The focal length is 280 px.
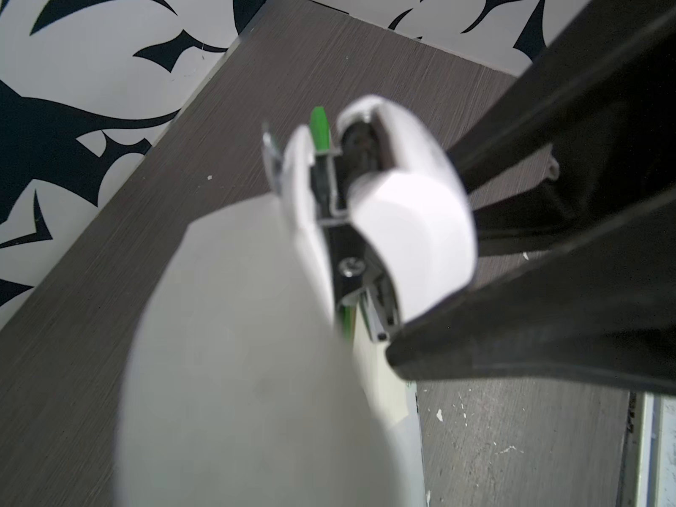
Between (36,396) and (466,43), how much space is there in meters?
0.816

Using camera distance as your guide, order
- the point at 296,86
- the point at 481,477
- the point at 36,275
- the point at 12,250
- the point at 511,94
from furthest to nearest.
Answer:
1. the point at 296,86
2. the point at 36,275
3. the point at 12,250
4. the point at 481,477
5. the point at 511,94

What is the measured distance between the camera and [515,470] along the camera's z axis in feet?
1.020

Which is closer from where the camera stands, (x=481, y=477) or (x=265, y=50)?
(x=481, y=477)

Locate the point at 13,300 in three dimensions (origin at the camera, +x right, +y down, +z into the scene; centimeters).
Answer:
(-41.1, 5.5, 35.9)

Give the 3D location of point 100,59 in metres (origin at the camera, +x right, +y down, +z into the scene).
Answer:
(-0.298, -0.228, 0.345)

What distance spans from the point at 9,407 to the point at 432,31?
2.699ft

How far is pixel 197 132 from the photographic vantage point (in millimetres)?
442

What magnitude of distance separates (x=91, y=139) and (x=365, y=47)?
0.451m

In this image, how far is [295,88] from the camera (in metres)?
0.471

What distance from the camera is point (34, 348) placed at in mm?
343

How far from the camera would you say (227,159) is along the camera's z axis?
427 mm

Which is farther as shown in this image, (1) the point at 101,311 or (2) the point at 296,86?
(2) the point at 296,86

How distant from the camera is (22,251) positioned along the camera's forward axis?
13.75 inches

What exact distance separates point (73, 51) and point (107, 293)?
0.886 ft

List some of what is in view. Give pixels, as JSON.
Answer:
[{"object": "small white stapler", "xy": [389, 211]}]

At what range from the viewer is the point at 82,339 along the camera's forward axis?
1.139ft

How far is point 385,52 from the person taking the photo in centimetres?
49.8
